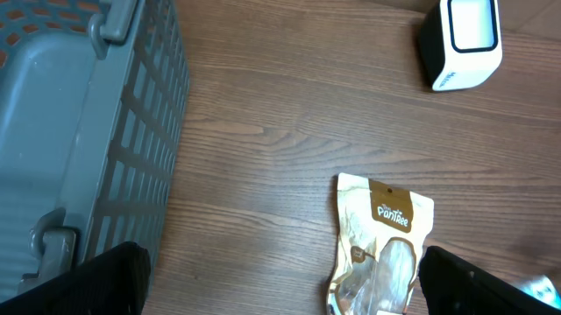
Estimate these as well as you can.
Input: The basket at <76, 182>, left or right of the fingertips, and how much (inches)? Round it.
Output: 4 inches to the left
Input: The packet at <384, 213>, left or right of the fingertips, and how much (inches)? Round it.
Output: 5 inches to the right
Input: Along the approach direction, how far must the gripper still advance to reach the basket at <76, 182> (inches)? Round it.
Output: 2 inches
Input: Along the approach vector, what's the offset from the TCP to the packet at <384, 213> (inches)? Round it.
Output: 9 inches
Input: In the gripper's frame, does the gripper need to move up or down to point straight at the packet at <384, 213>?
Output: down
